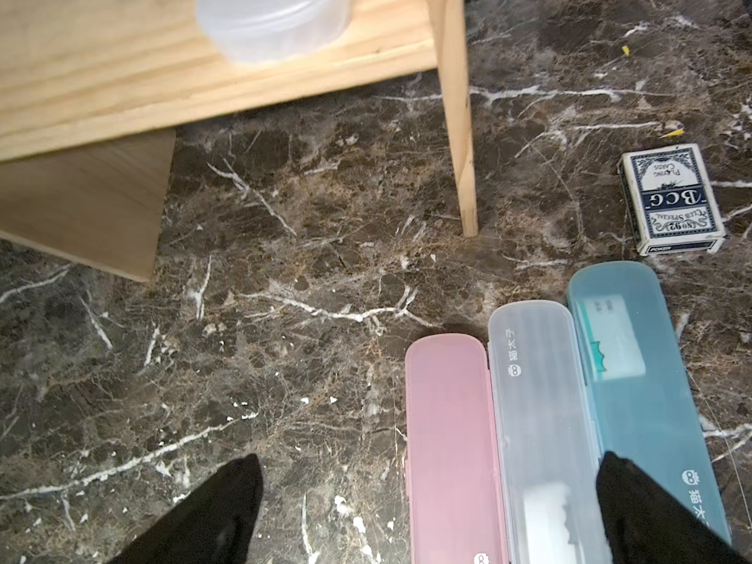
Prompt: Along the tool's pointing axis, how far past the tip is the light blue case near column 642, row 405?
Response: 14.5 cm.

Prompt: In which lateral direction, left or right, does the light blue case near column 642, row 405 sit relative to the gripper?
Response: Right.

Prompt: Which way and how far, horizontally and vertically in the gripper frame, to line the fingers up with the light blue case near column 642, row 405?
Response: Right: 17.3 cm, down: 12.5 cm.

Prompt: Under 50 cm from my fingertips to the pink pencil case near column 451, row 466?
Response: Yes.

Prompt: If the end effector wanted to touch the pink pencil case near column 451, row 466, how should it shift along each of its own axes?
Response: Right: 2.2 cm, down: 18.2 cm, forward: 13.5 cm.

